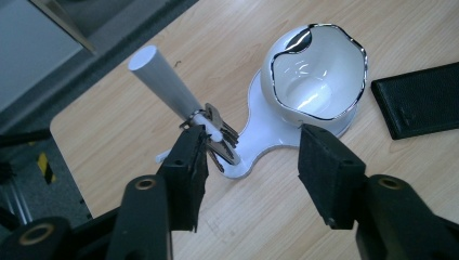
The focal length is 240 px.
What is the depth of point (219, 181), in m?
0.359
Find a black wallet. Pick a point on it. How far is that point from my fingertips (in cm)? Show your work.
Where the fingertips would meet: pixel (249, 145), depth ≈ 11.4 cm
Black wallet: pixel (416, 95), depth ≈ 33.1 cm
Ahead = object depth - fingertip depth = 33.1 - 11.4 = 21.7 cm
Right of the fingertips ≈ 25.5 cm
Down from the fingertips ≈ -5.6 cm
Straight-line distance = √(ahead² + right² + down²) = √(21.7² + 25.5² + (-5.6)²) = 33.9 cm
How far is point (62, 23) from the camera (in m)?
1.140
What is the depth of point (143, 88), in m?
0.451
